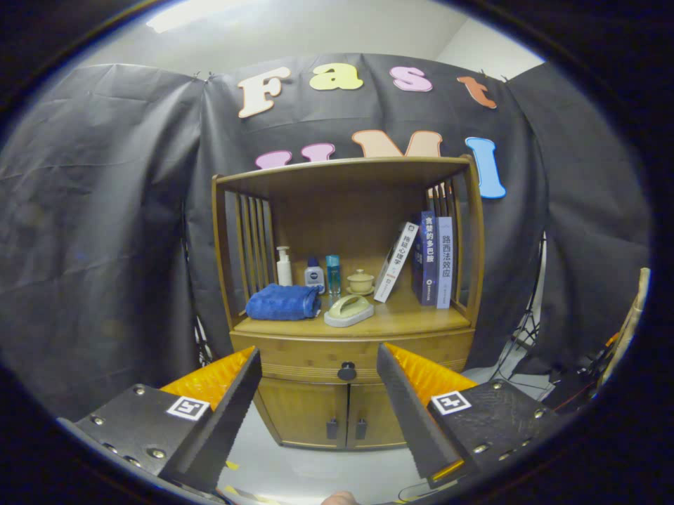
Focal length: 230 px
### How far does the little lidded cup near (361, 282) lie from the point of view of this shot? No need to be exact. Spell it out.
sixty-seven centimetres

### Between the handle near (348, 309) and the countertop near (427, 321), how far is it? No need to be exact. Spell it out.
eighteen centimetres

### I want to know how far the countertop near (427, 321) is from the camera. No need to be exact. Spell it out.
forty-six centimetres

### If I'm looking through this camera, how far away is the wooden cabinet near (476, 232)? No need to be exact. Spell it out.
forty centimetres

